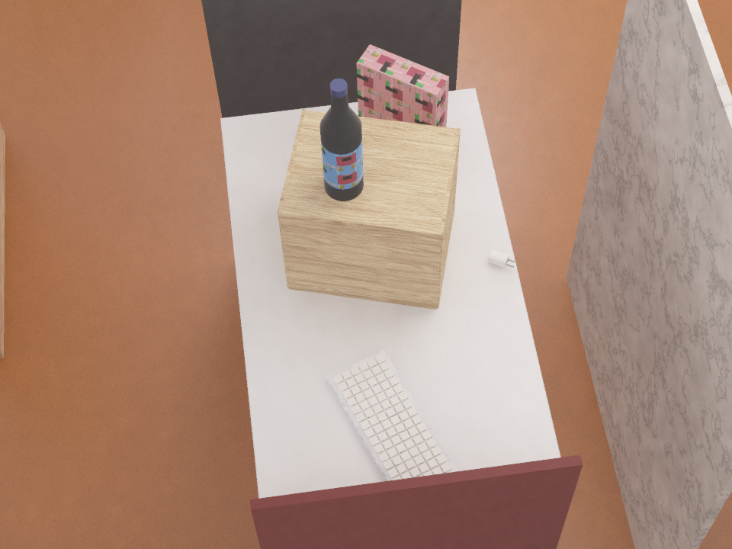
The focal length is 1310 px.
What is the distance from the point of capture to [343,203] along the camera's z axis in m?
2.518

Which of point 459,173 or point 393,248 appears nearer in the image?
point 393,248

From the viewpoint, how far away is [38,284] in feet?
12.702

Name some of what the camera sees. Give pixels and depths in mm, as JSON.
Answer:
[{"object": "bottle", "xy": [341, 146], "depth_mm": 2371}]

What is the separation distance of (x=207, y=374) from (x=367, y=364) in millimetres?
1162

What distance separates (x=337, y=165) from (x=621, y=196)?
0.952m

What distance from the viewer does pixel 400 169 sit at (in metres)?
2.556

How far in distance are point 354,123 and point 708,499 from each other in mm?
1097

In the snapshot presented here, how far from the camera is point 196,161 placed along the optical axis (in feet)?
13.431

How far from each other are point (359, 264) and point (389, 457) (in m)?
0.386

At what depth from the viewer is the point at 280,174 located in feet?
9.532

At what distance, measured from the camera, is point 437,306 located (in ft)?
8.916

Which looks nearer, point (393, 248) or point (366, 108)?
point (393, 248)

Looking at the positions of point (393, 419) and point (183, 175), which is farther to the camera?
point (183, 175)

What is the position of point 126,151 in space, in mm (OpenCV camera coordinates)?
(-749, -386, 4118)

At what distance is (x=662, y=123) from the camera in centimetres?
270.9

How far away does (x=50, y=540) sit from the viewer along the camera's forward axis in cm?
346.1

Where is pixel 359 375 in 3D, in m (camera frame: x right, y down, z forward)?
(-0.013, 0.202, 2.625)
